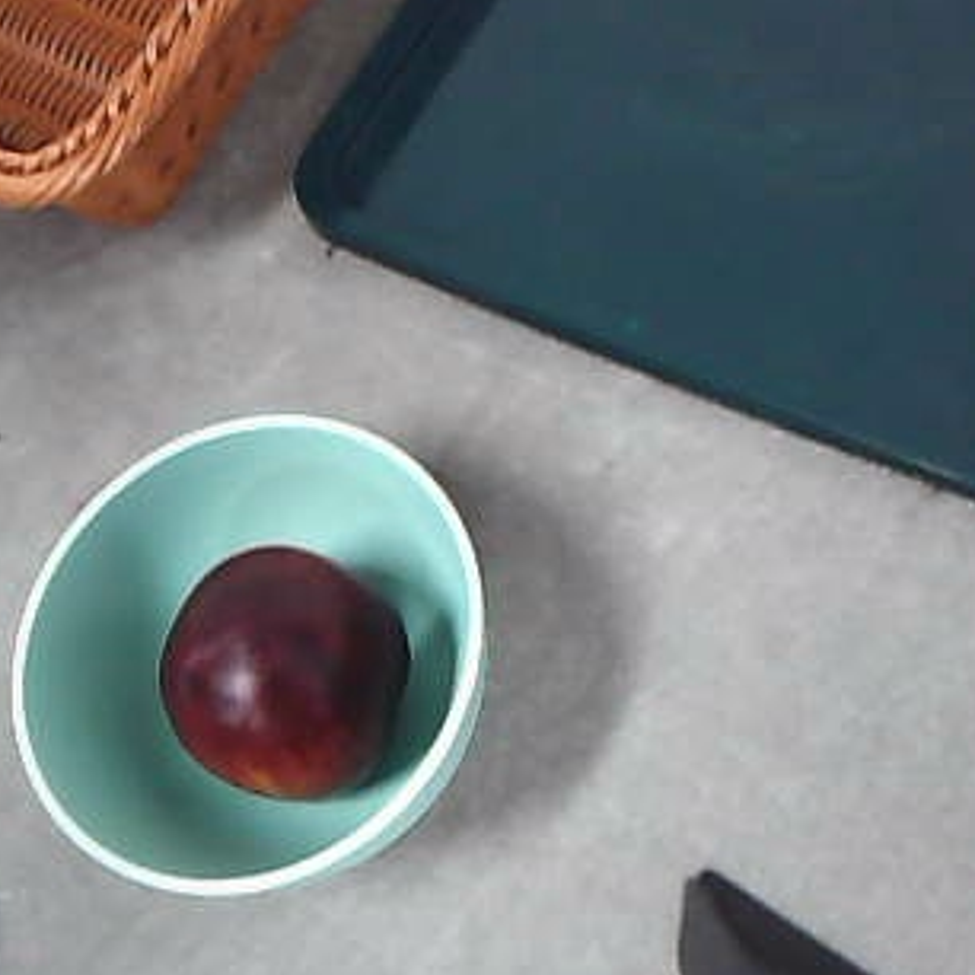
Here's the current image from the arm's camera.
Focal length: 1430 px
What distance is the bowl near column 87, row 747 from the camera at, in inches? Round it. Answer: 14 in.
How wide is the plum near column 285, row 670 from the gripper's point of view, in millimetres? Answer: 61 mm, roughly.
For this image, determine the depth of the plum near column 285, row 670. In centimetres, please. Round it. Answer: Around 33 cm.
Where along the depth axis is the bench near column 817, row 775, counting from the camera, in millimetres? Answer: Approximately 336 mm.
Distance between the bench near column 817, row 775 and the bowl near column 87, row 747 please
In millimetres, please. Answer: ~179 mm
